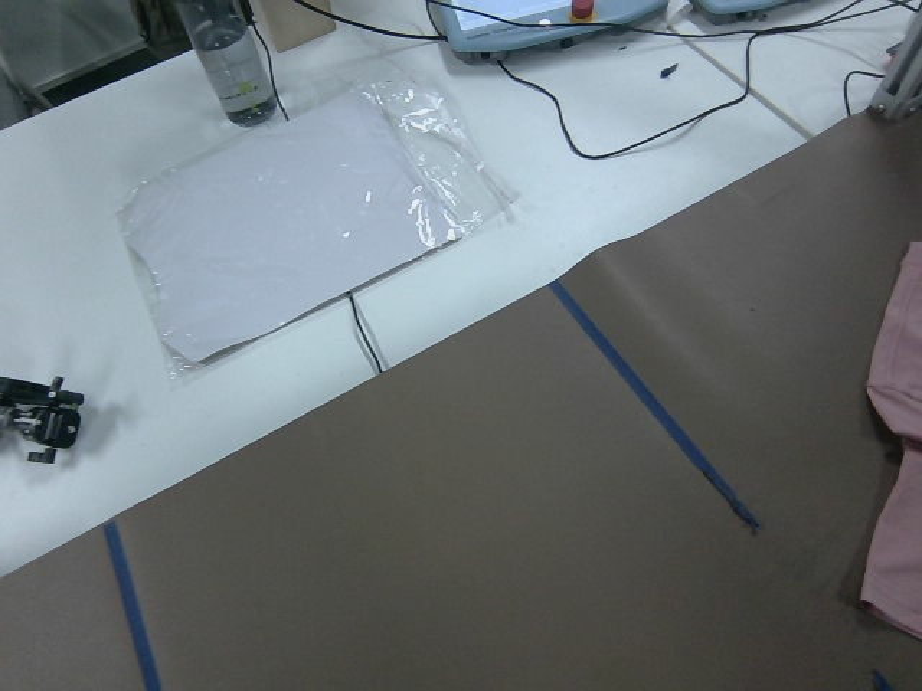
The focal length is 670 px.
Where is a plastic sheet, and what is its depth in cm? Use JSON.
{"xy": [251, 233], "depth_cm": 77.0}
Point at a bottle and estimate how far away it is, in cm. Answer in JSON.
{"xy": [216, 25], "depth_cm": 77.4}
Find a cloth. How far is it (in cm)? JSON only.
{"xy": [891, 593], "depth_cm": 43.0}
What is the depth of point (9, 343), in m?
0.73
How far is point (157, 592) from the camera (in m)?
0.48
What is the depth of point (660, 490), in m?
0.48
